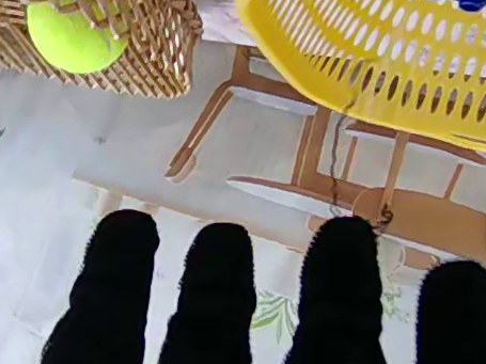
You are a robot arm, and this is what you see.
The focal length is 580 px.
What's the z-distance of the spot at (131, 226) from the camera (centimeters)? The depth is 13.8 centimeters.
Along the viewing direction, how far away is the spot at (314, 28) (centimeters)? Roughly 25.5 centimeters.
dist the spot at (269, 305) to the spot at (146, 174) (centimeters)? It comes to 24.4 centimeters.
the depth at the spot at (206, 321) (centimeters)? 12.5 centimeters from the camera.
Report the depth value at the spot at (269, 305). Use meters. The camera is 0.684 meters from the spot at (269, 305).
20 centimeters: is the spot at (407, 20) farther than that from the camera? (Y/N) Y.
